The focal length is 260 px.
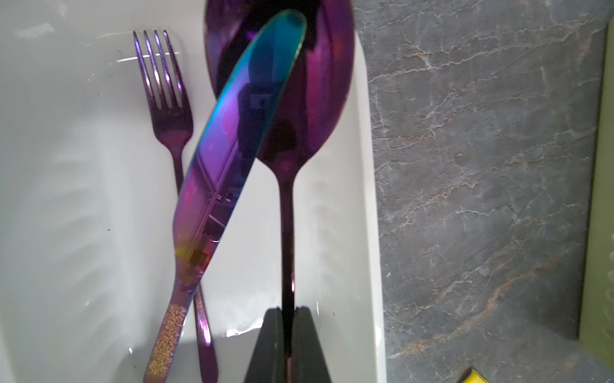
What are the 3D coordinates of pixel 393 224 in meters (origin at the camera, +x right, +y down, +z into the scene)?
(0.065, 0.023, 0.208)

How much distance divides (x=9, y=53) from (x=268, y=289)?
18.2 cm

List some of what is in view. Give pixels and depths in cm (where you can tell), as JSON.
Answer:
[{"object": "glossy purple spoon", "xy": [326, 68]}, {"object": "white plastic tub", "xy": [7, 191], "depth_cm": 11.0}]

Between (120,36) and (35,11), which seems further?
(120,36)

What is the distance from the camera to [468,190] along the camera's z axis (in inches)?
8.60

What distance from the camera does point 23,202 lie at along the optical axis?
0.382ft

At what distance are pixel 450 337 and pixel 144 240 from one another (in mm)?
249

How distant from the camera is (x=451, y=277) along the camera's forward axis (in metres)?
0.228

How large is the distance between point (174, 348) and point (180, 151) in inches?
4.81

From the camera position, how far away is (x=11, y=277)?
10.7 centimetres

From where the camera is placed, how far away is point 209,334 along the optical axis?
0.184 m

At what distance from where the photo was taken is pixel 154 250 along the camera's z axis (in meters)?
0.165

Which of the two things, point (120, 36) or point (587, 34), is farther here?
point (587, 34)

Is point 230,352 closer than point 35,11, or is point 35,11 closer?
point 35,11

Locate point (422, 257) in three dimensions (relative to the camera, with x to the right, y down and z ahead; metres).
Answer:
(0.089, 0.047, 0.218)

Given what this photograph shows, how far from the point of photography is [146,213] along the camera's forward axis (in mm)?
160

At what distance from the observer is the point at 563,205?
0.243 meters

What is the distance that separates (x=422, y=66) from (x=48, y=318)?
260mm
